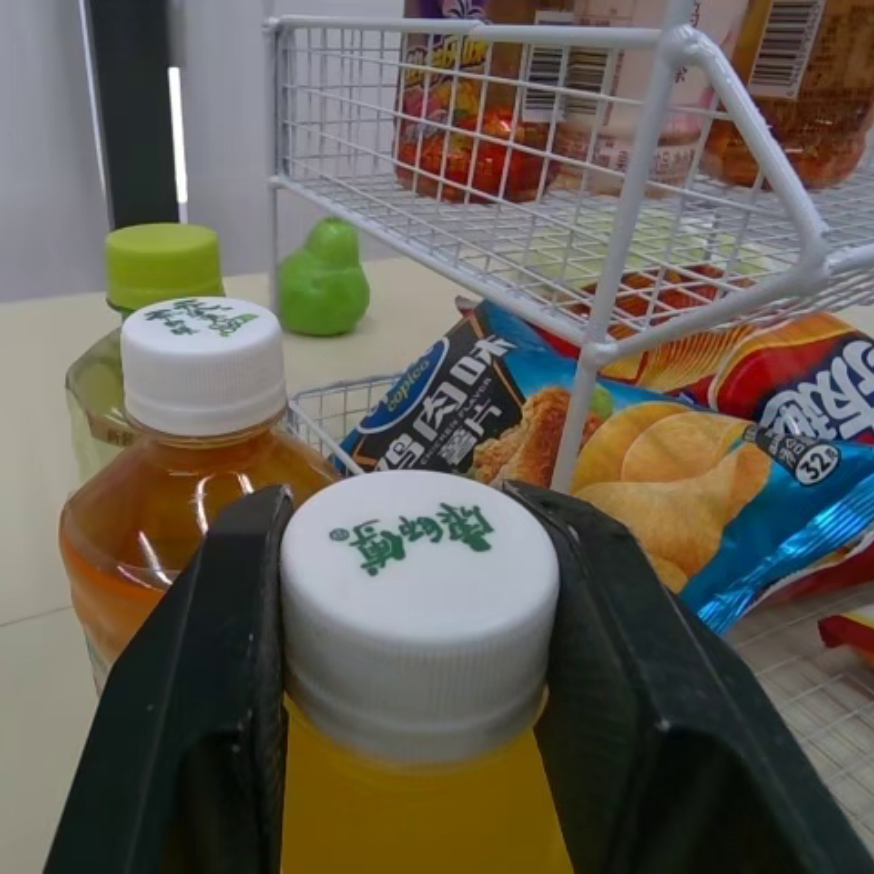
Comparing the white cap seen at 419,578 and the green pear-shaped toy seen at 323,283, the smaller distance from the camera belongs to the white cap.
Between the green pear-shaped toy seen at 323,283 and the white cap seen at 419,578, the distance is 458 millimetres.
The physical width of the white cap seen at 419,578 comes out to 27 millimetres.
